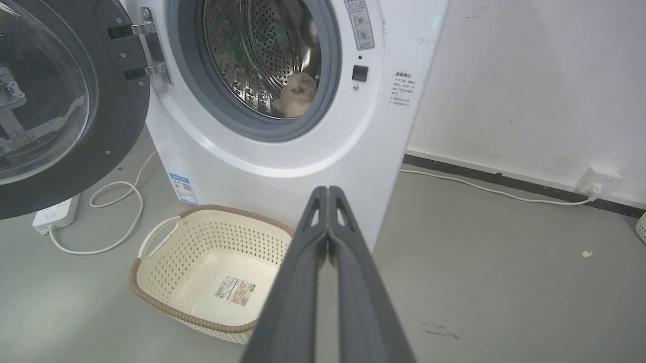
The white washing machine seen at (282, 167) closer than the white power strip seen at (53, 215)? Write 1 for yes and 0 for no. Answer: 1
The spot at pixel (465, 252) closer than the spot at pixel (243, 113)? Write 1 for yes and 0 for no. Answer: 0
The spot at pixel (122, 42) closer than the white wall seen at (529, 91)? Write 1 for yes and 0 for no. Answer: 1
The spot at pixel (480, 277) closer than the spot at pixel (312, 165)? Write 1 for yes and 0 for no. Answer: 0
The spot at pixel (517, 155) closer than the spot at pixel (303, 146)? Write 1 for yes and 0 for no. Answer: 0
